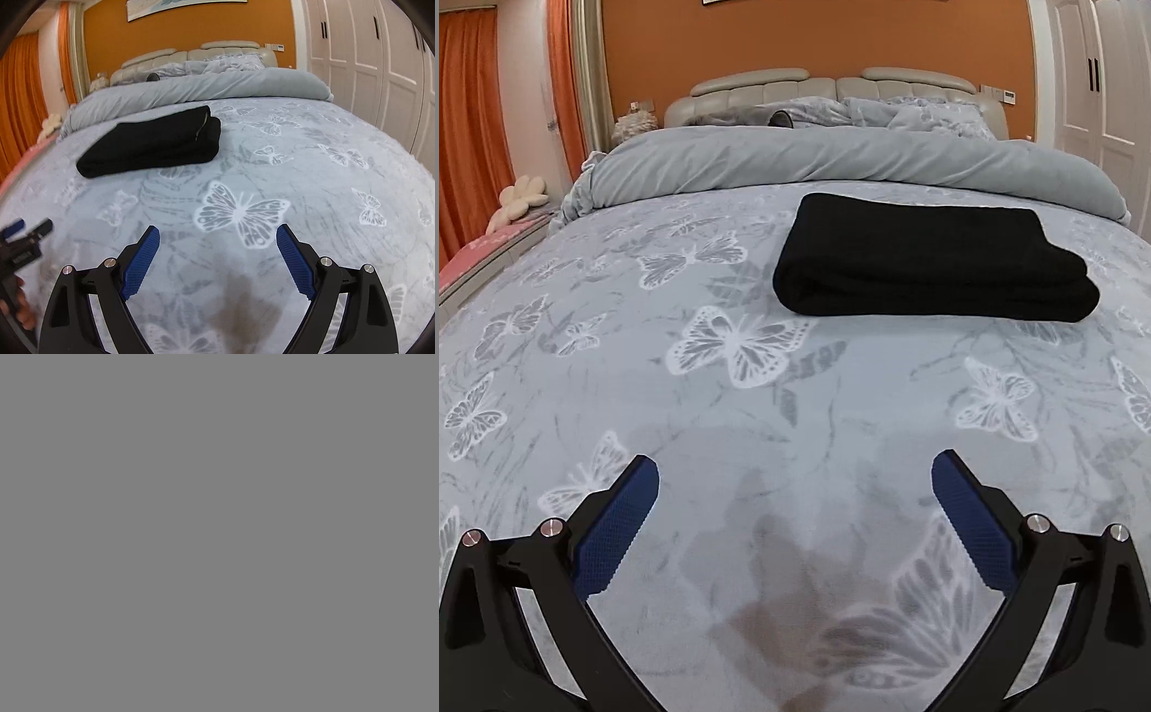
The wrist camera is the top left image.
How much farther from the viewer is the point at x=128, y=90 than the point at x=153, y=304? Answer in mm.
About 694 mm
How much farther from the viewer is the point at x=228, y=254 than the point at x=294, y=296? Answer in mm.
About 45 mm
How much farther from the viewer is the point at x=289, y=79 than the point at x=221, y=252? Answer in mm.
About 514 mm
If I drew a straight line from the bedspread located at x=299, y=163 to the point at x=114, y=155, how long would it be? Answer in mm.
About 332 mm
I want to know how far the point at x=294, y=296 is from the point at x=289, y=79. Answer in mm.
About 883 mm
What distance is the bedspread located at x=299, y=163 from the camera at? Answer in mm.
About 264 mm
Estimate depth: the point at x=114, y=155. Answer in mm.
About 272 mm
Between the point at x=221, y=252 and the point at x=228, y=254, how far is it? Answer in mm.
About 7 mm
